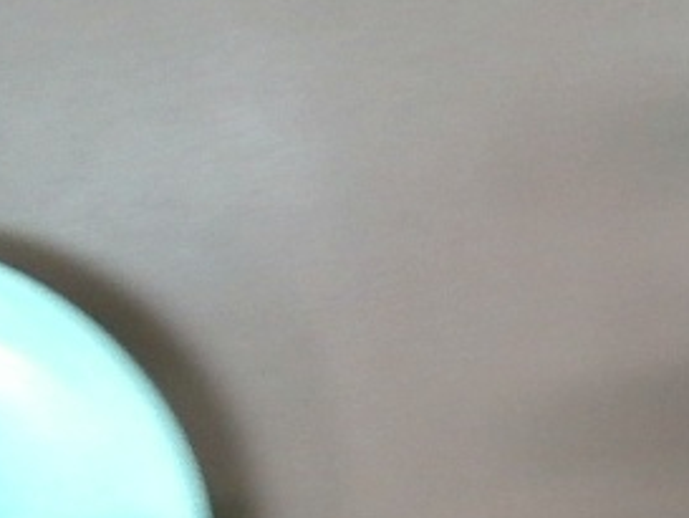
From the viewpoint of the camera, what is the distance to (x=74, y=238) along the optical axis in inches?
13.00

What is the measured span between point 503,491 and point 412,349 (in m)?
0.057

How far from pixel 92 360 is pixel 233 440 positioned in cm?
5.1

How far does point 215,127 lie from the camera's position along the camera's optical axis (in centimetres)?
31.9

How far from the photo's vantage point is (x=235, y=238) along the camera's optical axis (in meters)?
0.322

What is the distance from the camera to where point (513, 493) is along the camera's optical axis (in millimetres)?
317

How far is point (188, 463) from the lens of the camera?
30.6cm

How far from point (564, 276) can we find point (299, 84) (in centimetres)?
10.1

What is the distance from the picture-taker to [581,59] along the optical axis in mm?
299

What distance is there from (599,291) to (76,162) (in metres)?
0.169

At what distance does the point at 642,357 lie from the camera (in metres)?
0.305

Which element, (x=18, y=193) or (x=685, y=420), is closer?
(x=685, y=420)

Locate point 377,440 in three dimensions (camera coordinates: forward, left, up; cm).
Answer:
(32.2, -1.1, -6.0)

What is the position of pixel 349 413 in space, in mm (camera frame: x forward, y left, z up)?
(323, -2, -51)

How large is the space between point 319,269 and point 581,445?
10.3cm

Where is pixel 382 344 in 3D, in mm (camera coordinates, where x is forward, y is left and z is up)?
(318, -13, -28)

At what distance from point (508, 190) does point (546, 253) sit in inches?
0.91

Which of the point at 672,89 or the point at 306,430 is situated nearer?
the point at 672,89

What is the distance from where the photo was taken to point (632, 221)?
0.301 m

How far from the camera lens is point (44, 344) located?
1.073ft

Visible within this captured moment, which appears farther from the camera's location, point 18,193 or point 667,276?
point 18,193
